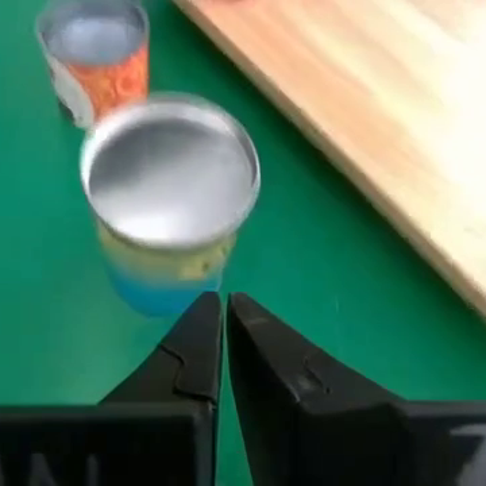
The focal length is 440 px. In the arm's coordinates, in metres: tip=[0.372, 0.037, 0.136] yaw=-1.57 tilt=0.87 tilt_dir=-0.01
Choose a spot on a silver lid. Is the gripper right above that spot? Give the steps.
Silver lid: at (170, 176)
Spot straight below the gripper: (205, 405)
Error right in the picture ≈ -0.018 m
Error up in the picture ≈ 0.066 m
Picture right, in the arm's axes = (cos(yaw), sin(yaw)) = (cos(-1.57), sin(-1.57)) = (0.001, -1.000)
Picture up, in the arm's axes = (-sin(yaw), cos(yaw)) = (1.000, 0.001)
Move = error right * picture right + error up * picture up = -0.018 * (0.001, -1.000) + 0.066 * (1.000, 0.001) = (0.066, 0.018) m
New position = tip + move = (0.372, 0.037) + (0.066, 0.018) = (0.438, 0.055) m
Distance to move = sqrt(0.066^2 + 0.018^2) = 0.068 m
Lined up (within 0.02 m)? 0.068 >= 0.02, so no
